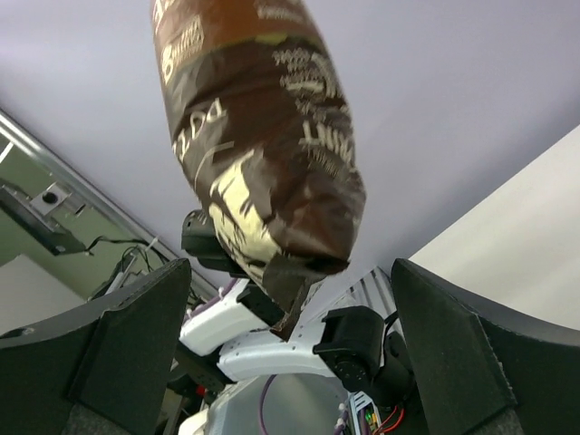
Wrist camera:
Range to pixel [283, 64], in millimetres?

167 millimetres.

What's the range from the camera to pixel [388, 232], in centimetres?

73.8 centimetres.

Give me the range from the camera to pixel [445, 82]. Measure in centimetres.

63.3 centimetres.

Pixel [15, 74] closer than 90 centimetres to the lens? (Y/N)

Y.

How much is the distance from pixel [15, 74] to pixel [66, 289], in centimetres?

220.1 centimetres.

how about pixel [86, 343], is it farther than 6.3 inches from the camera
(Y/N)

N.

